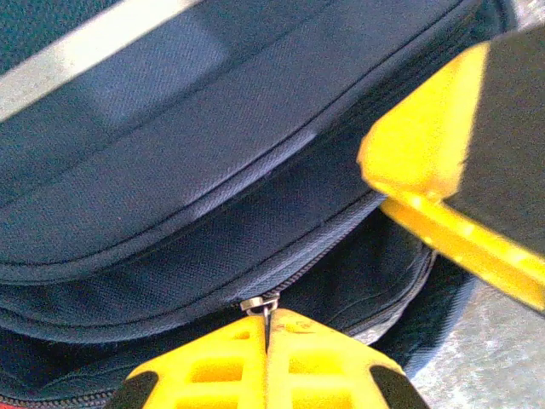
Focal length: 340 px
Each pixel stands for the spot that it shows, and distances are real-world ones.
* **spatial distance pixel column 298, row 179 to pixel column 151, row 212:** 1.8 inches
* **the bag located at column 171, row 205 to pixel column 17, row 374 straight line:** 2.8 inches
* **pixel column 84, row 143 camera distance:** 3.8 inches
* **dist pixel column 84, row 143 to pixel column 147, row 313:** 2.0 inches
* **3D dist pixel column 41, row 266 to pixel column 120, row 371:** 1.5 inches
